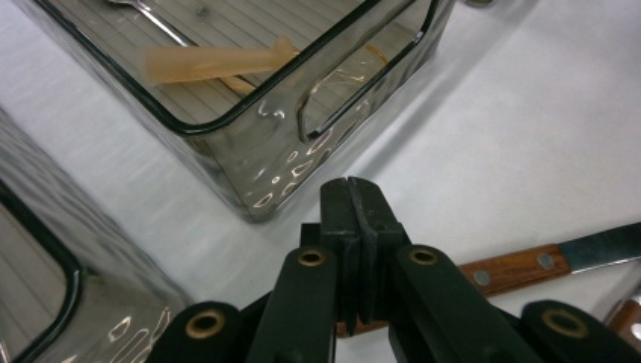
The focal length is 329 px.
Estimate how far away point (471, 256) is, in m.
0.14
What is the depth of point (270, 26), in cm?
20.2
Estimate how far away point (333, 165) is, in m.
0.16
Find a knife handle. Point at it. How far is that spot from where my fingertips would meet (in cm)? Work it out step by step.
Where the fingertips would meet: at (347, 203), depth ≈ 11.4 cm
Knife handle: at (515, 268), depth ≈ 13.0 cm
Ahead = object depth − fingertip depth = 13.0 − 11.4 = 1.6 cm
Right of the fingertips ≈ 6.8 cm
Down from the fingertips ≈ 2.7 cm
Total distance = √(ahead² + right² + down²) = √(1.6² + 6.8² + 2.7²) = 7.5 cm
